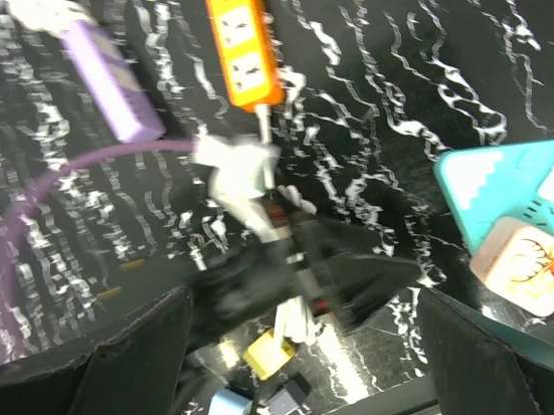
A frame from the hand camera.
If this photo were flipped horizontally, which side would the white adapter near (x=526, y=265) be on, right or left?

left

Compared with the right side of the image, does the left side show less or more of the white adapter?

less

